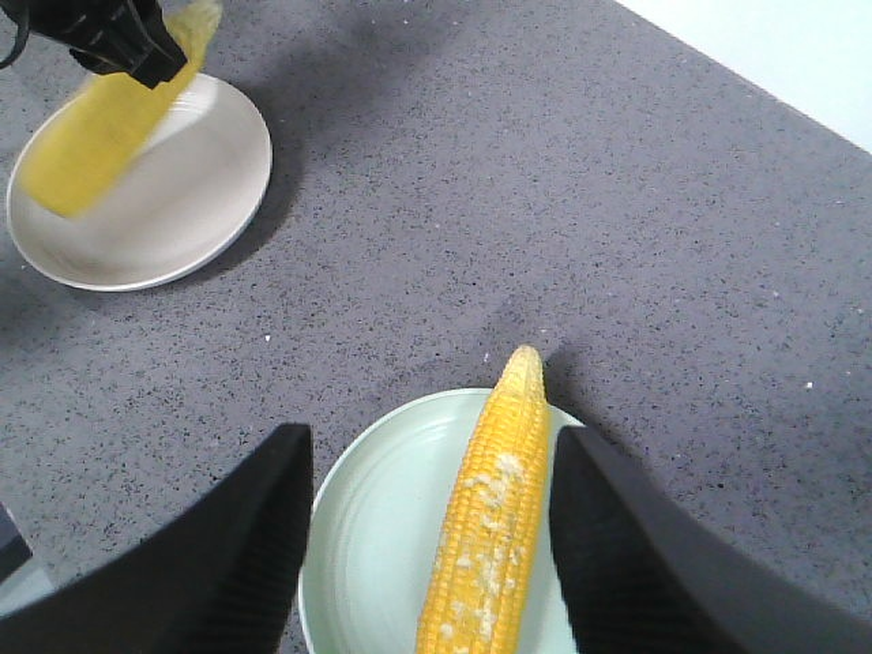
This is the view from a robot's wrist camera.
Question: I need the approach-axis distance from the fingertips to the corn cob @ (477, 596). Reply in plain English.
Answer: To be level with the corn cob @ (477, 596), the gripper must still advance 15.5 centimetres.

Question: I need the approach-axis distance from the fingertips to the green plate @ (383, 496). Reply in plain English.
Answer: To be level with the green plate @ (383, 496), the gripper must still advance 22.6 centimetres.

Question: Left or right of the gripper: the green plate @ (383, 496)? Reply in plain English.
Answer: To line up with the green plate @ (383, 496), the gripper must shift left.

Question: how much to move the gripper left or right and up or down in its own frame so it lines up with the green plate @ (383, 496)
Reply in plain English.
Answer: The in-plane displacement from the gripper axis to the green plate @ (383, 496) amounts to 2.8 centimetres left and 17.4 centimetres down.

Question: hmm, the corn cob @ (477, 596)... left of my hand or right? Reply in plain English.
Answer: With respect to the fingers, the corn cob @ (477, 596) is located on the right.

